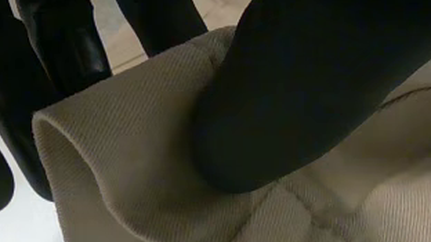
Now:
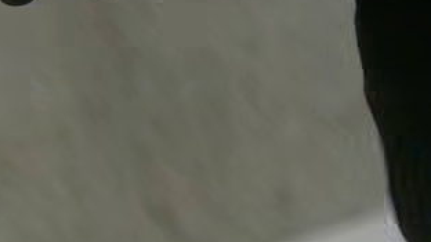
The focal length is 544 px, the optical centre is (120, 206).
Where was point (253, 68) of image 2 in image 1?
out of view
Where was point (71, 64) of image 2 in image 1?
out of view
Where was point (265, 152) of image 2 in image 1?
out of view
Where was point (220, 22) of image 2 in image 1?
out of view
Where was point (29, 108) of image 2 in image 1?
out of view
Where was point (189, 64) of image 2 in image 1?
out of view
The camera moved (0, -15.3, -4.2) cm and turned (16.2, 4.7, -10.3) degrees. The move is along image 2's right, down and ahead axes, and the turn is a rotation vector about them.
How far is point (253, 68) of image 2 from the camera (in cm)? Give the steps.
Match in image 1: out of view, so can't triangulate
Estimated depth ≈ 73.2 cm
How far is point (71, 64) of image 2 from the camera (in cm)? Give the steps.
Match in image 1: out of view, so can't triangulate
Estimated depth ≈ 67.2 cm
